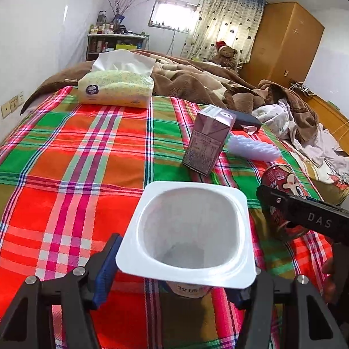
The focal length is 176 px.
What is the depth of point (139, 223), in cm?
8.6
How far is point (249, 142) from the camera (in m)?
0.234
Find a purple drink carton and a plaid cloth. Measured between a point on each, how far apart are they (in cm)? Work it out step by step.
Purple drink carton: pixel (208, 139), depth ≈ 17.5 cm
Plaid cloth: pixel (55, 176), depth ≈ 15.0 cm
Offset in the image plane ≈ 16.0 cm
Depth offset = 17.5 - 15.0 = 2.5 cm
Distance = √(offset in the image plane² + depth offset²) = √(16.0² + 2.5²) = 16.2 cm
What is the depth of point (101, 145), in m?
0.197
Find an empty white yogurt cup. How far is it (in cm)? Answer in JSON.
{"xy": [189, 233], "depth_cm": 10.5}
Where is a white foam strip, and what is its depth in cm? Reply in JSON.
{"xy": [252, 149], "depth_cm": 23.1}
